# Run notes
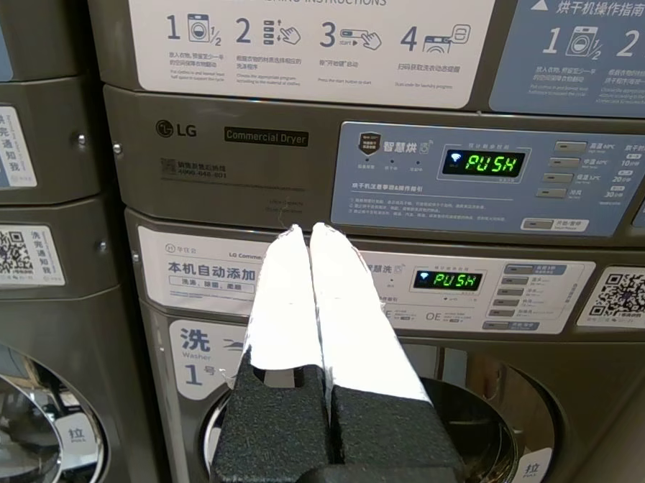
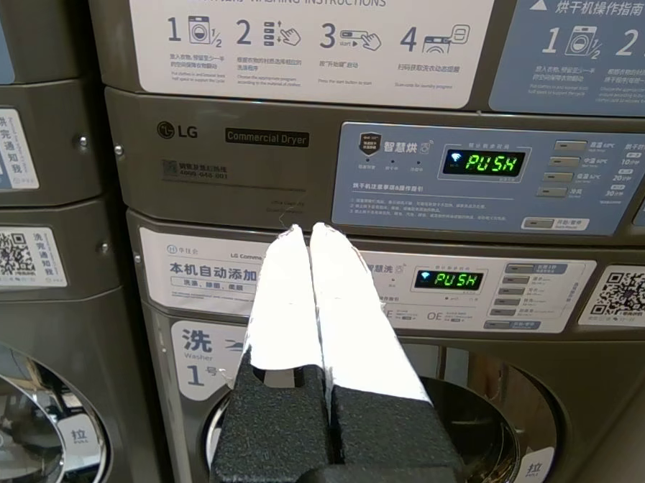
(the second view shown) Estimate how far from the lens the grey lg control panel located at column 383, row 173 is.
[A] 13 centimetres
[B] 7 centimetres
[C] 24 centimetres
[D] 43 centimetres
[D]
